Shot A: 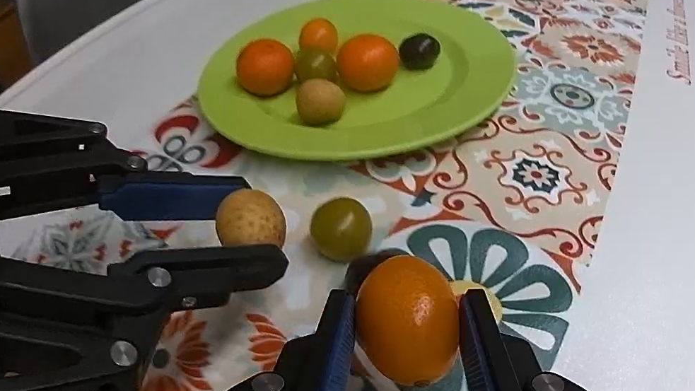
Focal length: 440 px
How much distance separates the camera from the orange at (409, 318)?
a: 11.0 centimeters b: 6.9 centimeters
a
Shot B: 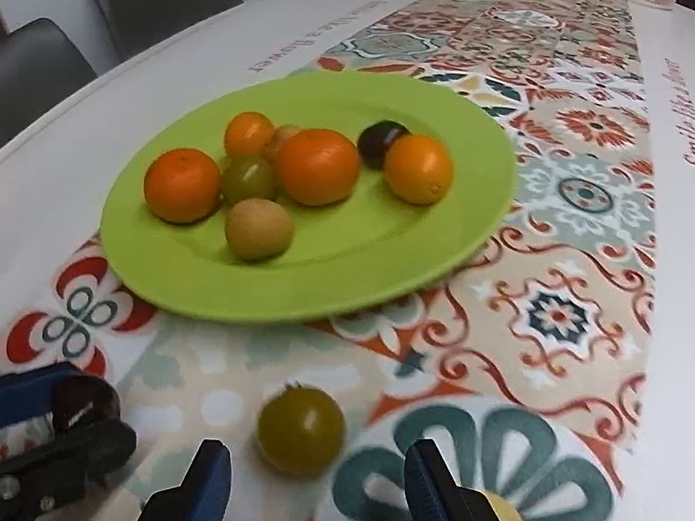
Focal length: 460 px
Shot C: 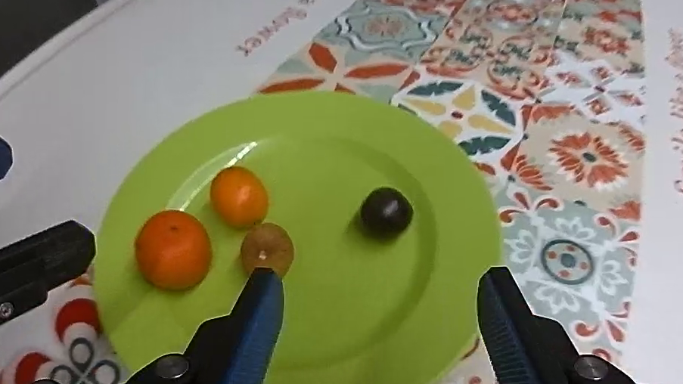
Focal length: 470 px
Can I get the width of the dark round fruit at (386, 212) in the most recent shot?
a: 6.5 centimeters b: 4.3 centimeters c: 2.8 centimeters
c
